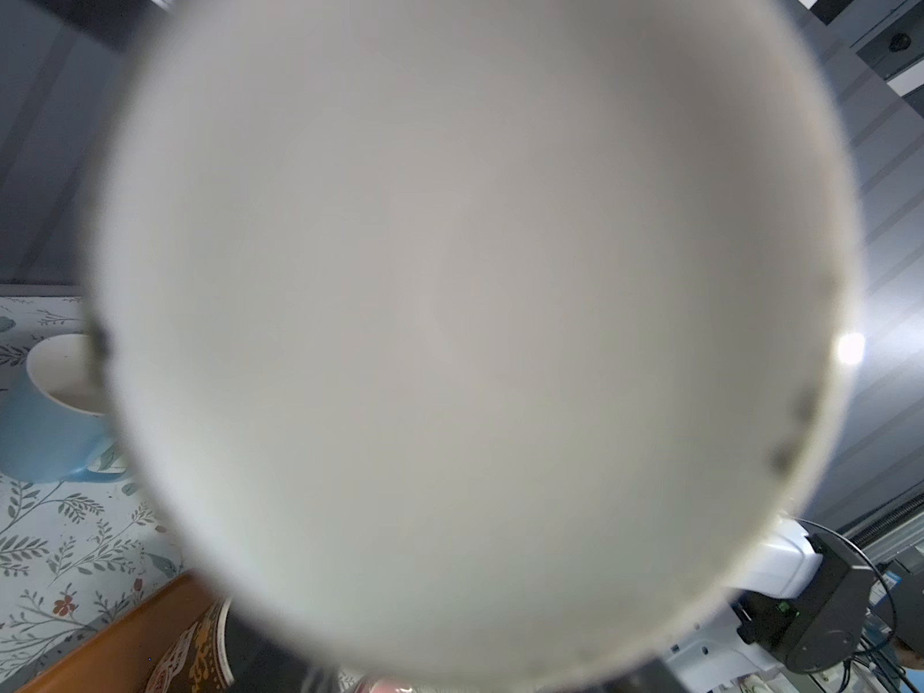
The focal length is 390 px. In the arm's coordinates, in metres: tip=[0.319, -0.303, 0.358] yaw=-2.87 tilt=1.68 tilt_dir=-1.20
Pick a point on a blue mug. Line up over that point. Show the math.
Blue mug: at (48, 420)
Spot straight below the gripper: below the image
Offset right in the image ~ -0.183 m
Offset up in the image ~ 0.189 m
Image right, in the arm's axes = (cos(yaw), sin(yaw)) = (cos(-2.87), sin(-2.87)) = (-0.963, -0.268)
Image up, in the arm's axes = (-sin(yaw), cos(yaw)) = (0.268, -0.963)
Move = offset right * image right + offset up * image up = -0.183 * (-0.963, -0.268) + 0.189 * (0.268, -0.963) = (0.227, -0.133) m
Goal = tip + move = (0.319, -0.303) + (0.227, -0.133) = (0.546, -0.436) m
Distance to move = sqrt(0.227**2 + (-0.133)**2) = 0.263 m
Lined up to begin with (within 0.02 m)? 0.263 >= 0.02, so no
